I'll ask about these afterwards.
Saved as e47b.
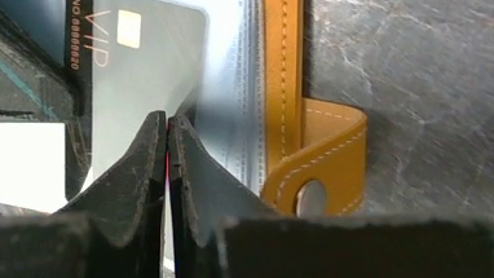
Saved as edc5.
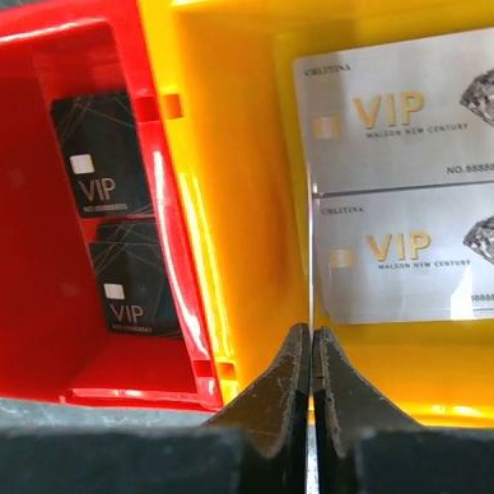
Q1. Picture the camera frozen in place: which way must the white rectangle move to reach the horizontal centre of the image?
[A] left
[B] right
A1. A

